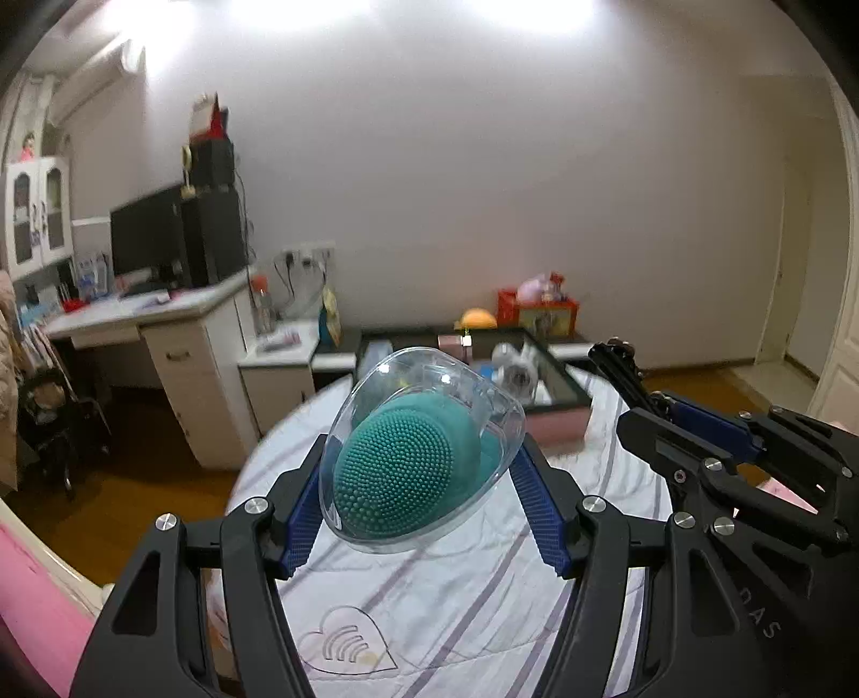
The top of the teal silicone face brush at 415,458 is 8 in above the table.
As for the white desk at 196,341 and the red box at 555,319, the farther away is the red box.
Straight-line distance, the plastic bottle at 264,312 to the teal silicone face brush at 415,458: 55 in.
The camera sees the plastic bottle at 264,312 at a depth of 51 in.
